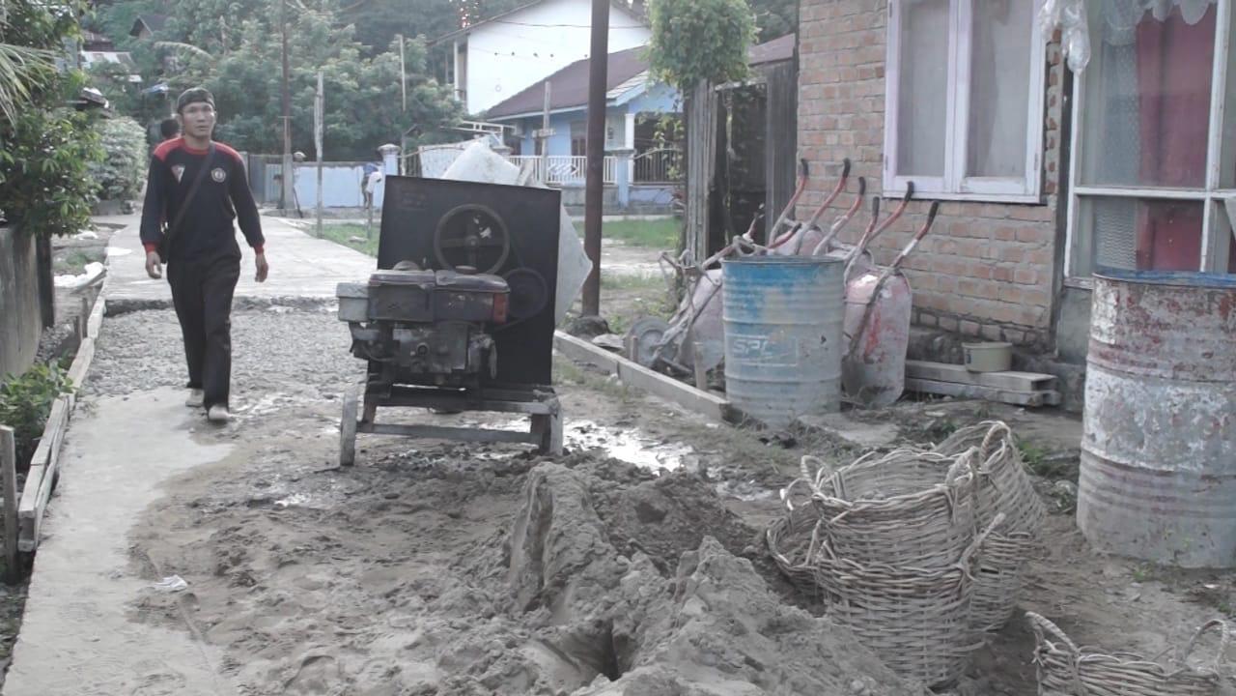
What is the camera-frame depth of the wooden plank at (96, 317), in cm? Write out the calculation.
Opposite edges: (101, 296), (90, 337)
Actual span across the line of sight: about 39.0 cm
Span in pixels = sqrt((101 - 90)^2 + (337 - 296)^2) = 42 px
Focal length: about 1230 px
Depth = focal length * actual span / span in pixels = 1230 * 39.0 / 42 = 1142.1 cm
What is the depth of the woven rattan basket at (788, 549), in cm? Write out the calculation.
Opposite edges: (808, 500), (802, 587)
Actual span across the line of sight: about 29.5 cm
Span in pixels = sqrt((808 - 802)^2 + (587 - 500)^2) = 87 px
Depth = focal length * actual span / span in pixels = 1230 * 29.5 / 87 = 417.1 cm
